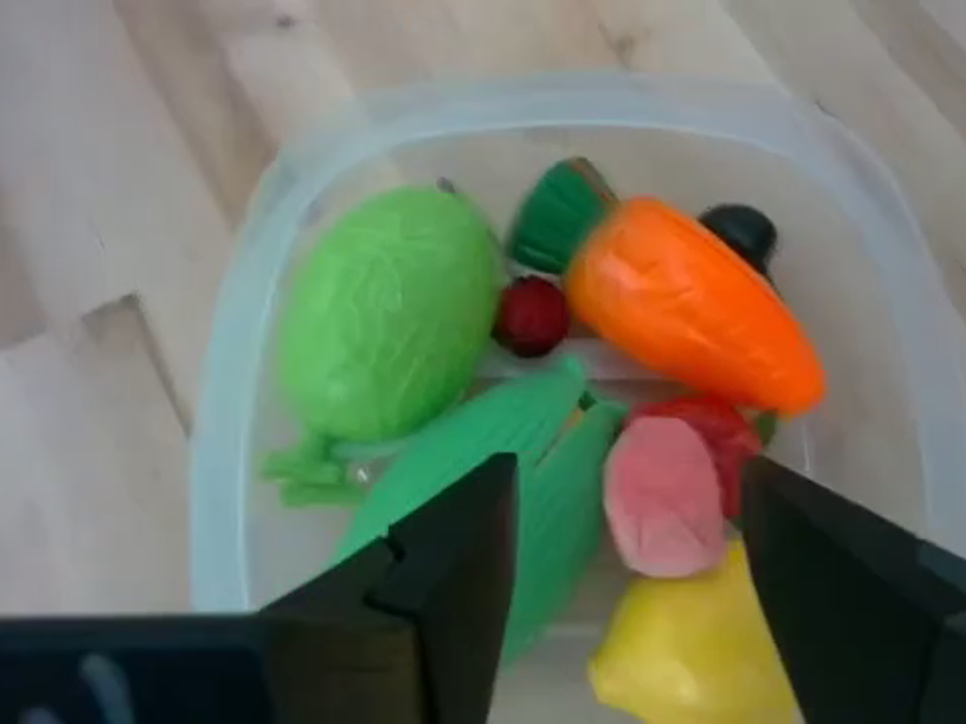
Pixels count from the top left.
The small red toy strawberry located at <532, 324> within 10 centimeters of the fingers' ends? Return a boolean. true
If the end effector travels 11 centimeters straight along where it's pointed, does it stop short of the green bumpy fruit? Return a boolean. false
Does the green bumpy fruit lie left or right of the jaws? left
